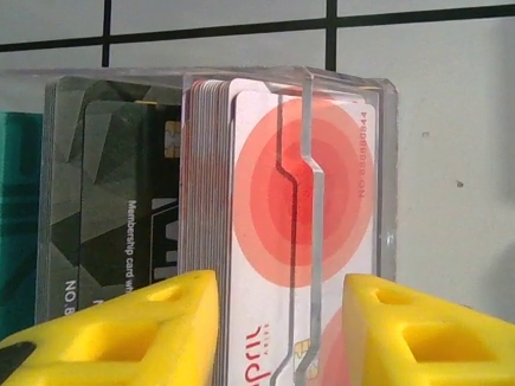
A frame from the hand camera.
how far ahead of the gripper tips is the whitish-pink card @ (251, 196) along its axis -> About 2.8 cm along the axis.
